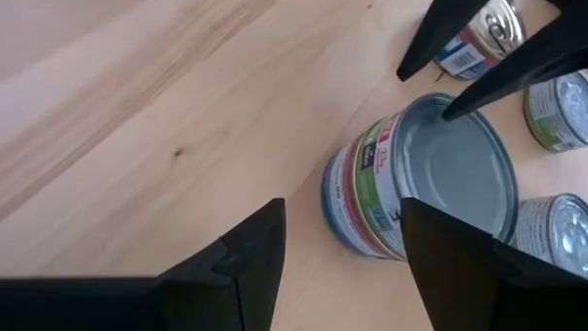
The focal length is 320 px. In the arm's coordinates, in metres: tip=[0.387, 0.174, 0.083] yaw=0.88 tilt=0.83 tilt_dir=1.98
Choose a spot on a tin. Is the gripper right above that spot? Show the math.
Tin: at (560, 232)
Where the gripper would land: (261, 243)
Error right in the image ~ 0.239 m
Error up in the image ~ 0.017 m
Image right, in the arm's axes = (cos(yaw), sin(yaw)) = (cos(0.88), sin(0.88)) = (0.637, 0.771)
Image up, in the arm's axes = (-sin(yaw), cos(yaw)) = (-0.771, 0.637)
Move = error right * image right + error up * image up = 0.239 * (0.637, 0.771) + 0.017 * (-0.771, 0.637) = (0.139, 0.195) m
Target = tip + move = (0.387, 0.174) + (0.139, 0.195) = (0.526, 0.369) m
Length of the move = sqrt(0.139**2 + 0.195**2) = 0.239 m
Lined up (within 0.02 m)? 0.239 >= 0.02, so no
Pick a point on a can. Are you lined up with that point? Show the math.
Can: at (492, 35)
Where the gripper would land: (261, 243)
Error right in the image ~ 0.172 m
Error up in the image ~ 0.172 m
Image right, in the arm's axes = (cos(yaw), sin(yaw)) = (cos(0.88), sin(0.88)) = (0.637, 0.771)
Image up, in the arm's axes = (-sin(yaw), cos(yaw)) = (-0.771, 0.637)
Move = error right * image right + error up * image up = 0.172 * (0.637, 0.771) + 0.172 * (-0.771, 0.637) = (-0.023, 0.242) m
Target = tip + move = (0.387, 0.174) + (-0.023, 0.242) = (0.364, 0.416) m
Length of the move = sqrt((-0.023)**2 + 0.242**2) = 0.243 m
Lined up (within 0.02 m)? 0.243 >= 0.02, so no
